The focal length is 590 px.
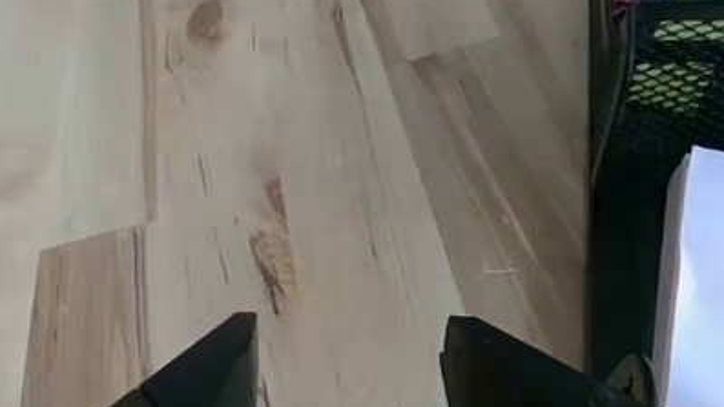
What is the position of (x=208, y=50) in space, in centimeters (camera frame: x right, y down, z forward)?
(-6.4, -6.3, 24.5)

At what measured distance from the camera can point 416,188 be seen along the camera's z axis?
189 mm

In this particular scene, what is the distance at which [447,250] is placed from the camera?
0.17 metres

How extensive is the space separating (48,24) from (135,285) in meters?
0.17

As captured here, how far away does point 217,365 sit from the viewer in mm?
80

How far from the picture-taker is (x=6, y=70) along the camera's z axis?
0.26 meters

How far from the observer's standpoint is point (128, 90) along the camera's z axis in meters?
0.24

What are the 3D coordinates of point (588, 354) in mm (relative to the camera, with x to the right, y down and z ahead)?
(55, 37, 151)

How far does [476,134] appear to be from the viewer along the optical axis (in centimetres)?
19.8

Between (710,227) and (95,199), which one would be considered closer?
(710,227)

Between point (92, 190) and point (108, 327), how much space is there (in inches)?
2.30

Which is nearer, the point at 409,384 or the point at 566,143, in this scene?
the point at 409,384

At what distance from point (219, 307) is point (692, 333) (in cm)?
11.8

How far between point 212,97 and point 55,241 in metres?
0.08

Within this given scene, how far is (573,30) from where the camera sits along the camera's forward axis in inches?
8.67

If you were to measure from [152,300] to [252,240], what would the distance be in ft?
0.12

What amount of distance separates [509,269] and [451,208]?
0.084ft

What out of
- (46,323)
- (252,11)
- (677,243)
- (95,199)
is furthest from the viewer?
(252,11)

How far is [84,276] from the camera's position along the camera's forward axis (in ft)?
0.61

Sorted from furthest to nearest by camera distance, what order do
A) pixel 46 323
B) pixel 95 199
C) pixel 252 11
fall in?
pixel 252 11 → pixel 95 199 → pixel 46 323

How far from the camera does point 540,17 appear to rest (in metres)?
0.23

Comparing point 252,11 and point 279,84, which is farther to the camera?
point 252,11

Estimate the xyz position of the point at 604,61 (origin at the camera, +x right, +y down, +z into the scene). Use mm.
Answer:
(68, -40, 179)
